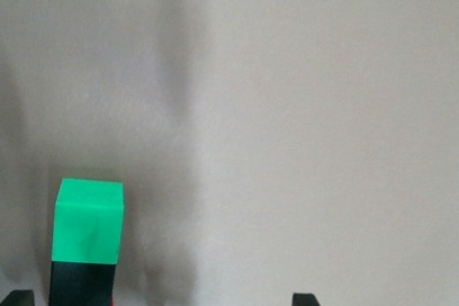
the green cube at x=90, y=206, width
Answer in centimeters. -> I'd say 3.3 cm.
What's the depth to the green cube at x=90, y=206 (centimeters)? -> Maybe 21.7 cm.
